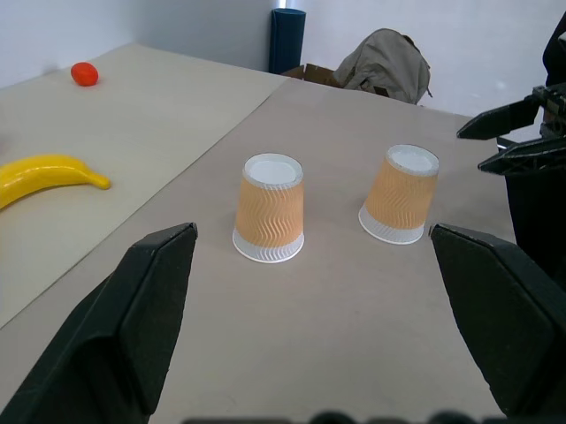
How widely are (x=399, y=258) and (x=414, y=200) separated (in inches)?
2.34

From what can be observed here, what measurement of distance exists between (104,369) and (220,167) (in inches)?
15.70

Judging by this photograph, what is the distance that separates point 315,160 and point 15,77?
536 millimetres

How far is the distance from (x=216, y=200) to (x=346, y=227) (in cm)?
14.7

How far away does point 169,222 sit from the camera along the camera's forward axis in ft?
1.184

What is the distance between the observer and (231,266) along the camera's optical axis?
1.060 feet

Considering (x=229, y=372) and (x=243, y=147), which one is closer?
(x=229, y=372)

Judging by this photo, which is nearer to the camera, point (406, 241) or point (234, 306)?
point (234, 306)

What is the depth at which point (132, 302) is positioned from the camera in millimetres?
63

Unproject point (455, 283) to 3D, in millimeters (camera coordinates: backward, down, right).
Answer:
(-89, 18, 44)

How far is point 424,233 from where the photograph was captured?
0.383 metres

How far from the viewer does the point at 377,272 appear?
13.10 inches

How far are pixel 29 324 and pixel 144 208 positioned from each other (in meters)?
0.151

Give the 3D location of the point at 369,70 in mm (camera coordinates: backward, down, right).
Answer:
(-1117, -461, 278)

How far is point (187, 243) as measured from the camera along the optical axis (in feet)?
0.298

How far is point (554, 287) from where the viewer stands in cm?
6.4

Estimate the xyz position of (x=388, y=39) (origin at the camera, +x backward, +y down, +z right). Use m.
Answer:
(-1.090, -0.549, 0.333)

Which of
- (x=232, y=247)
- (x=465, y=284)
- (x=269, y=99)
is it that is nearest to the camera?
(x=465, y=284)

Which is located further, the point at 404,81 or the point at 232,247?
the point at 404,81

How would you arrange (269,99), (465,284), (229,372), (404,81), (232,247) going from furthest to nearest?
(404,81), (269,99), (232,247), (229,372), (465,284)

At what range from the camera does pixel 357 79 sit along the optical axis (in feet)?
3.765

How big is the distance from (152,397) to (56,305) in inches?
10.31

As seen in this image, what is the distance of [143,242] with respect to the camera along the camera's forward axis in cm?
8.1
